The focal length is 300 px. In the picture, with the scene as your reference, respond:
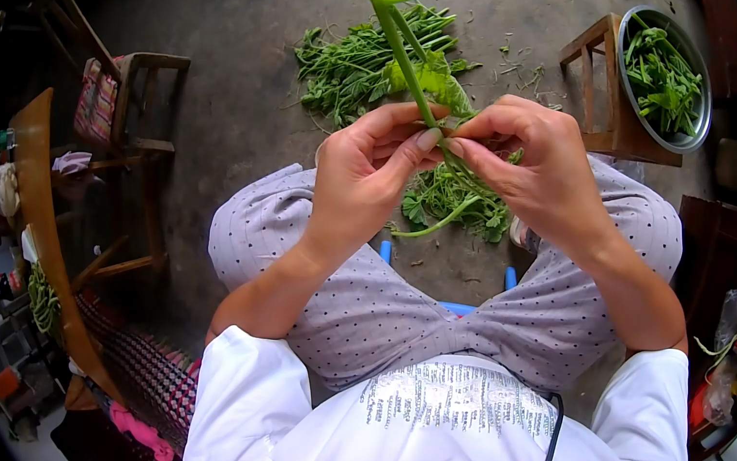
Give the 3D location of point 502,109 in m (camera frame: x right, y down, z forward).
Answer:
(0.084, -0.076, 0.163)

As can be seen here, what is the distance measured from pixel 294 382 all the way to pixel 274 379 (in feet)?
0.068

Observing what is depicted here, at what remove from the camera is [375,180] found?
0.639 ft

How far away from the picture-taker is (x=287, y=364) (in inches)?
11.58

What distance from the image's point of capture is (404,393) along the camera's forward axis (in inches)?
10.06

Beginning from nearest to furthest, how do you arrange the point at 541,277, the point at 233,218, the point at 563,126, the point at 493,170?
the point at 563,126 → the point at 493,170 → the point at 233,218 → the point at 541,277

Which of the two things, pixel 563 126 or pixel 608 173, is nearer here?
pixel 563 126

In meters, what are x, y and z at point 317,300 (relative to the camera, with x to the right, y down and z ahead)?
(-0.065, 0.088, 0.366)

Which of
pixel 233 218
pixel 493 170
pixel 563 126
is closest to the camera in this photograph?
pixel 563 126

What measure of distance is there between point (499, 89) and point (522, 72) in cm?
8.0

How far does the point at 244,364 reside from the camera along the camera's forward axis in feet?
0.815

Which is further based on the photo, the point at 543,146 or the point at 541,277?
the point at 541,277

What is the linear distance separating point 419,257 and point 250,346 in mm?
576

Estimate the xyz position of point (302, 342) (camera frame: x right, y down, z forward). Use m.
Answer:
(-0.089, 0.149, 0.372)

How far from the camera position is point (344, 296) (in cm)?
39.7

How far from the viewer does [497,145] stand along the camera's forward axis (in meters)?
0.207

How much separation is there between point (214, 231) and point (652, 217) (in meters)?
0.497

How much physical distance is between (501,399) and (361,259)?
29.1 cm

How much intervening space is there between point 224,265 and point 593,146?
0.653 m

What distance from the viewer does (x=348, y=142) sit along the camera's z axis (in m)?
0.188

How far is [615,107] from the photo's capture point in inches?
13.58

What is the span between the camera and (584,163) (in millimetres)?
140
